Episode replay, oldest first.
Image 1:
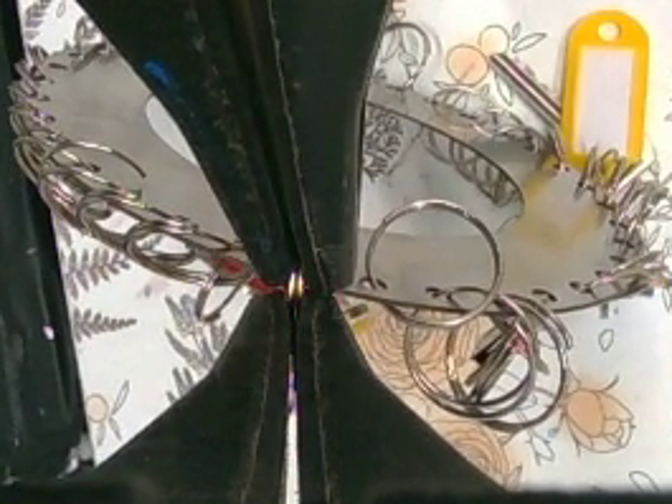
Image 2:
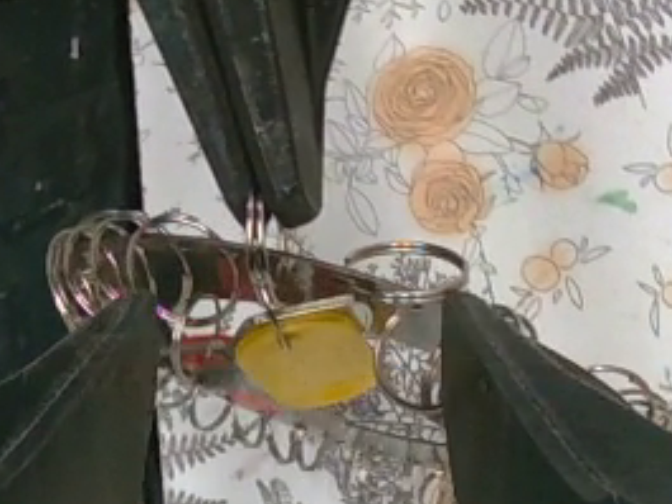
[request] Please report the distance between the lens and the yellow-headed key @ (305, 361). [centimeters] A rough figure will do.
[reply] around 18 centimetres
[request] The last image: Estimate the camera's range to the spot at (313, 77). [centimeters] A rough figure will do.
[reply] around 17 centimetres
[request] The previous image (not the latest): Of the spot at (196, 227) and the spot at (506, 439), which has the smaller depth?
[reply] the spot at (196, 227)
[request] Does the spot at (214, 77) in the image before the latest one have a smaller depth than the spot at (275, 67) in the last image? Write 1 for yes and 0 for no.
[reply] 1
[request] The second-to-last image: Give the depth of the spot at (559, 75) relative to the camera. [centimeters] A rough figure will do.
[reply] around 28 centimetres
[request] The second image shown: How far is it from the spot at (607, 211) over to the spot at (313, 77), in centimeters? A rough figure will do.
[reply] around 18 centimetres
